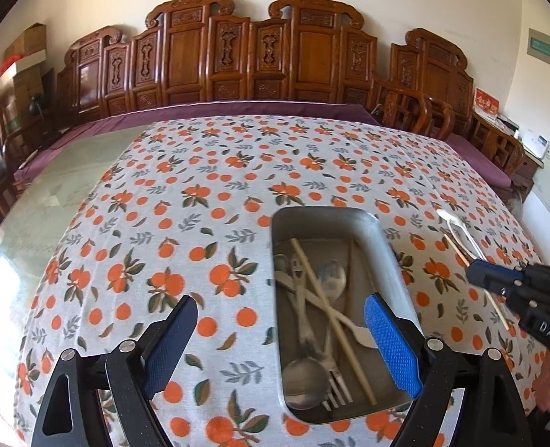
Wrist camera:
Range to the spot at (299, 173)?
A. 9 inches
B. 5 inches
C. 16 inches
C.
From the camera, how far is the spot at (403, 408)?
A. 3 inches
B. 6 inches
B.
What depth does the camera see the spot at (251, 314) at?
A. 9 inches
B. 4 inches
A.
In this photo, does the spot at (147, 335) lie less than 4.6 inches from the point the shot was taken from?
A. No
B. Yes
B.
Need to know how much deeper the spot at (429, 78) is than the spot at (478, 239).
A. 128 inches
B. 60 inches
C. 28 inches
C.
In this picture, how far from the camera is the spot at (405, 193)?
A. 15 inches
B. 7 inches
A.
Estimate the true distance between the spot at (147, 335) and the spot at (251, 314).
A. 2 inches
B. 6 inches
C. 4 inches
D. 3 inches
B.
